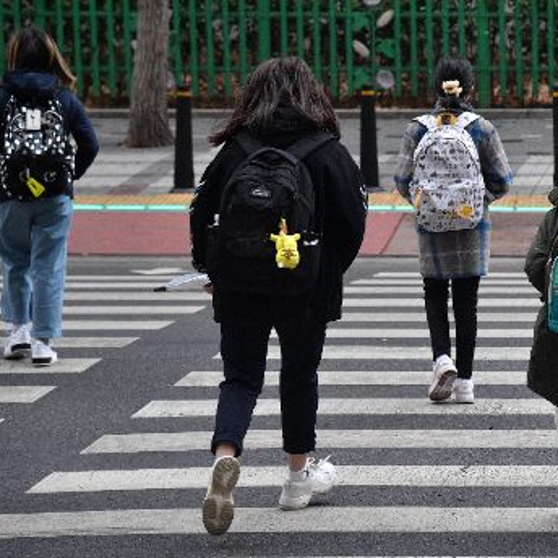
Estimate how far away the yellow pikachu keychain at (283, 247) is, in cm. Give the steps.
Opposite edges: (285, 218), (284, 268)
True size ≈ 16.7 cm
Size in pixels = √((285 - 284)² + (268 - 218)²) = 50 px
Focal length ≈ 2940 px
Depth = focal length · true size / size in pixels = 2940 · 16.7 / 50 = 982.0 cm
